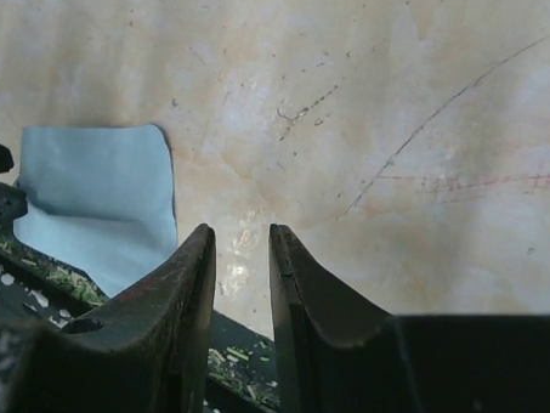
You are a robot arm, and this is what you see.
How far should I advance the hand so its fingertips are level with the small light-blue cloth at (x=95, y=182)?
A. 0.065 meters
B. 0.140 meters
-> A. 0.065 meters
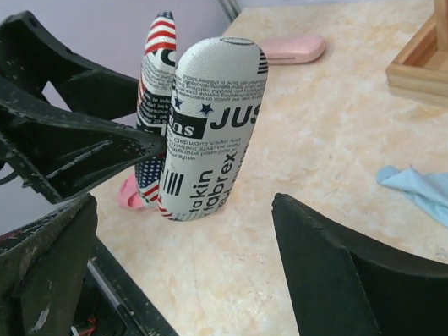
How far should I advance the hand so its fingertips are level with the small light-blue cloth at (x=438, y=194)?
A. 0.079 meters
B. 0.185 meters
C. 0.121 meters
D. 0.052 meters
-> C. 0.121 meters
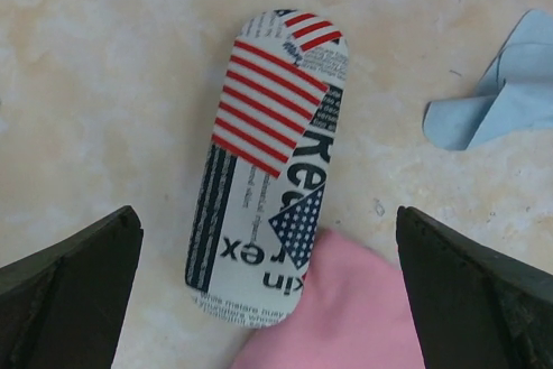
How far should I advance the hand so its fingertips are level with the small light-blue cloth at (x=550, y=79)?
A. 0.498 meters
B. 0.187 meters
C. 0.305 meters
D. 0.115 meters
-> D. 0.115 meters
